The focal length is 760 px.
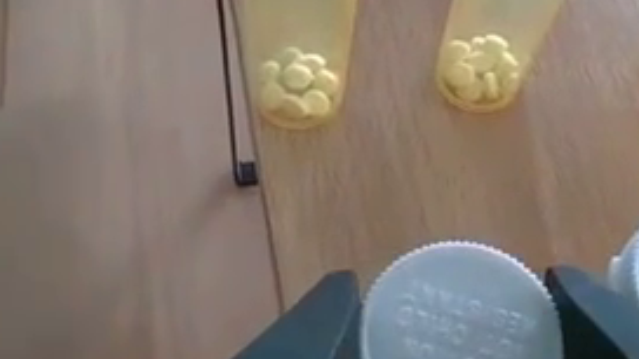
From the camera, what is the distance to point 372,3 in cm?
20.1

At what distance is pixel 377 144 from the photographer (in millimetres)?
179

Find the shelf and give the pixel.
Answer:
(609, 170)

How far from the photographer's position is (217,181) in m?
0.336

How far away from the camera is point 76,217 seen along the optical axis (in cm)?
32.5

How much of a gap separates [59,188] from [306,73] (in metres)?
0.192

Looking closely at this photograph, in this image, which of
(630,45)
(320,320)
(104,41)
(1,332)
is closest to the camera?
(320,320)

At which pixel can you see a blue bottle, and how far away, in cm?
(461,348), 9.4 cm

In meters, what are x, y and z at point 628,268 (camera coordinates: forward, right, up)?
(0.103, 0.043, -0.013)

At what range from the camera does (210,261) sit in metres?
0.318

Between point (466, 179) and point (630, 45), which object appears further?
point (630, 45)

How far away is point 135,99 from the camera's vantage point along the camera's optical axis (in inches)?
13.97

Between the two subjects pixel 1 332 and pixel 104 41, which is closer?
pixel 1 332

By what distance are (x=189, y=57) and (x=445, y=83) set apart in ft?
0.679

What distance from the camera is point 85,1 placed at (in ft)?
1.254

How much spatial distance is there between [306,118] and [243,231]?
0.498 feet

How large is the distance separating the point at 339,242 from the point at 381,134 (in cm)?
3.0

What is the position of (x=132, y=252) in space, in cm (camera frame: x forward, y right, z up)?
(31.8, -7.5, -3.0)

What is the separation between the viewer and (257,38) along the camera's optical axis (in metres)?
0.168
